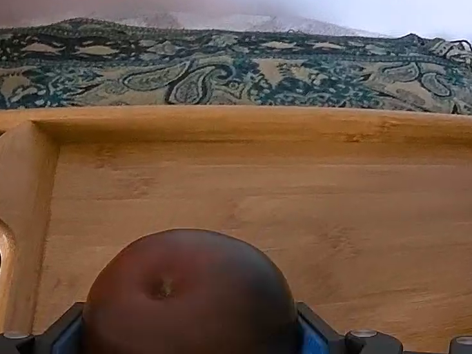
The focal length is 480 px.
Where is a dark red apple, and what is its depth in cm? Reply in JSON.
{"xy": [193, 336], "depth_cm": 11.4}
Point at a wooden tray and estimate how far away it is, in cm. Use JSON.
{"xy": [379, 214], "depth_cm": 22.6}
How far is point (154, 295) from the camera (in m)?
0.122
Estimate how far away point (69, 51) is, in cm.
38.2
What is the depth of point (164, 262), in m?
0.129
